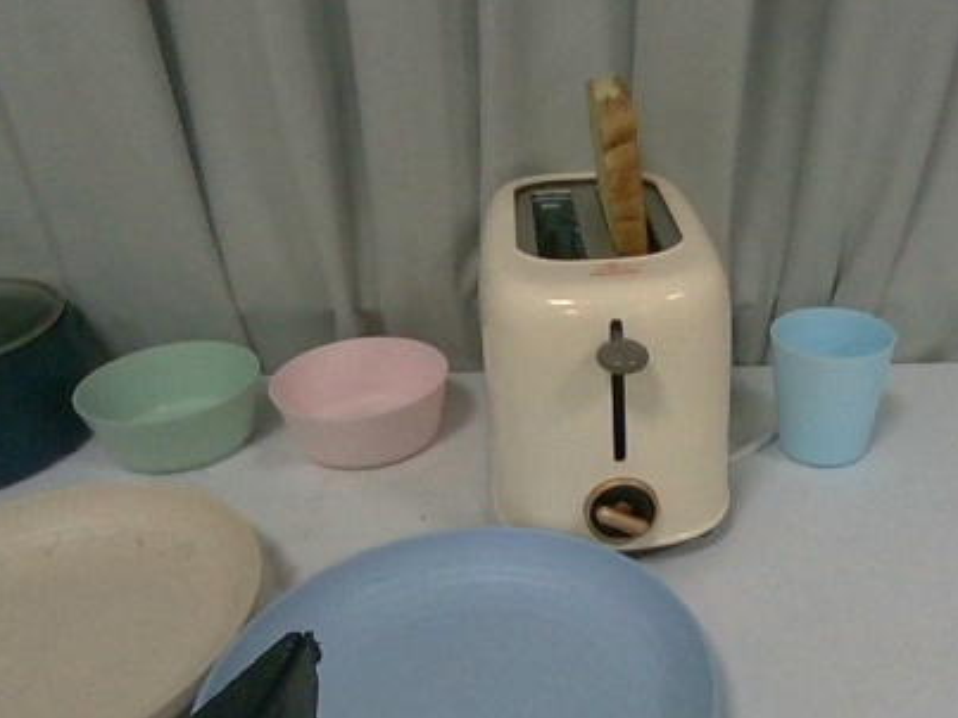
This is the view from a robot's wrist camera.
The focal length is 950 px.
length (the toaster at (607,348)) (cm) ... 19
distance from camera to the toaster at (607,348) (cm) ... 45
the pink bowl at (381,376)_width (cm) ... 11
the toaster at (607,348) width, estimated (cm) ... 13
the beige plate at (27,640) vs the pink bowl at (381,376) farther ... pink bowl
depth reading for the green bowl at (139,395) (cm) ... 66
